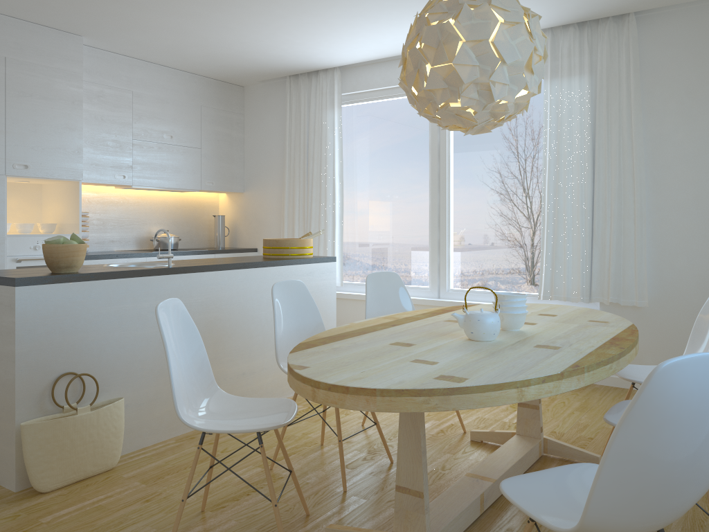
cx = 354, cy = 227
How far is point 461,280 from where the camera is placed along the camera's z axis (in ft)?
17.4

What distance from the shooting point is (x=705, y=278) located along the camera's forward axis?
4186 mm

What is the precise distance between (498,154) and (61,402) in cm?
370

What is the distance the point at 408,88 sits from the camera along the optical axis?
262cm

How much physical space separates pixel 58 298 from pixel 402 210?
336cm

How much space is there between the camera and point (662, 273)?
4339 mm

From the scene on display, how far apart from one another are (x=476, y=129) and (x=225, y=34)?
2.91m

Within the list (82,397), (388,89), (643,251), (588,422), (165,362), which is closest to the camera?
(82,397)

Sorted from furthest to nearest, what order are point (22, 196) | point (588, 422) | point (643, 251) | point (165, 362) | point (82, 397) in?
point (22, 196), point (643, 251), point (588, 422), point (165, 362), point (82, 397)

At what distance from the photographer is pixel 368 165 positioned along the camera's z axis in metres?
5.86

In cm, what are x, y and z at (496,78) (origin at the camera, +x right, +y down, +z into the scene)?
(56, -59, 243)

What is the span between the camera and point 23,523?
243cm

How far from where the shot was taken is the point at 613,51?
14.7 feet

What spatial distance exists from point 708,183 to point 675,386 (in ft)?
11.2

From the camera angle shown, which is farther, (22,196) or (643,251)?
(22,196)

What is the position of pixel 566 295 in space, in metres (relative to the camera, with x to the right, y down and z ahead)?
(1.58, 0.51, 4.58)

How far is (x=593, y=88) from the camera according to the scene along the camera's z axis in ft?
15.0

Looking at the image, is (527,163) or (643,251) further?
(527,163)

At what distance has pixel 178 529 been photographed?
2.38 m

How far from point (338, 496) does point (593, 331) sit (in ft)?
4.32

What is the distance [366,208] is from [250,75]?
1.81 metres

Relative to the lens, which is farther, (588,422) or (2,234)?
(2,234)

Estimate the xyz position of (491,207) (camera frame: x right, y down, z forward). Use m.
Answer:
(1.16, -0.17, 5.15)
